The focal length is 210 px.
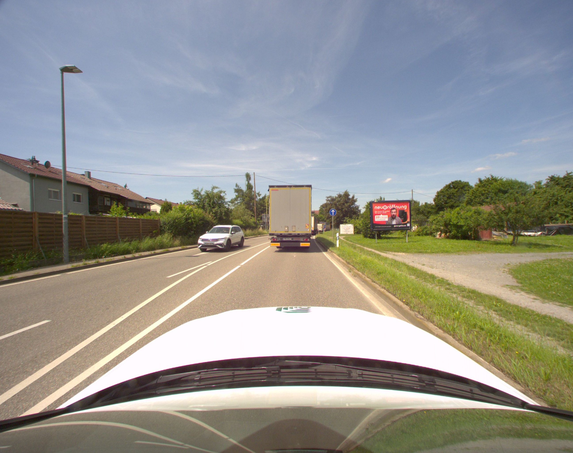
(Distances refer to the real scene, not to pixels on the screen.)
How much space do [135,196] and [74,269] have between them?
37.0 m

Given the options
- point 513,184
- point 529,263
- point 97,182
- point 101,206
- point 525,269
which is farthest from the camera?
point 513,184

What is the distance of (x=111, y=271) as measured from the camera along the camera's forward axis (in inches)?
297

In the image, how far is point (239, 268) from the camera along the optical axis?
7782 mm

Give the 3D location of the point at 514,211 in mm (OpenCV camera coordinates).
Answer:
(16673, -1022, 15934)

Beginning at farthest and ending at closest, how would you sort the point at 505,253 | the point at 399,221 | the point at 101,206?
the point at 101,206
the point at 399,221
the point at 505,253

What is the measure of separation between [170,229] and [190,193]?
9.01 meters

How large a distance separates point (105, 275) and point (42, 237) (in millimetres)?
4204

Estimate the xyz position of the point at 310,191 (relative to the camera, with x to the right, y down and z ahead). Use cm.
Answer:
(117, -196, 1274)

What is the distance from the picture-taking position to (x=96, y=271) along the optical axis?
756 centimetres

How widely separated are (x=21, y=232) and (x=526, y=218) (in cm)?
2845

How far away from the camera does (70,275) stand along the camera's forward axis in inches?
274

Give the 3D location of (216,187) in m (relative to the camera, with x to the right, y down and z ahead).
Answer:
(-9.08, -4.50, 26.22)

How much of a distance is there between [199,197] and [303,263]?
2043cm

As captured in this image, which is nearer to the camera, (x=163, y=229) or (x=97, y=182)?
(x=163, y=229)

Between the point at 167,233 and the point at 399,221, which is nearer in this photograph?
the point at 167,233

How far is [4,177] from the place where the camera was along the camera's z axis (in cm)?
2311

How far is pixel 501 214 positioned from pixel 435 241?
196 inches

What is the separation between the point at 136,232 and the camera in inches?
534

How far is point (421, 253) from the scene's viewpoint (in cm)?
1448

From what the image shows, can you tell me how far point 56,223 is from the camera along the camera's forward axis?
8954 millimetres

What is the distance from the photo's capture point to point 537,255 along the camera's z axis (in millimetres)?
12953

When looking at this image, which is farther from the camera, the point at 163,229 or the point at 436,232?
the point at 436,232
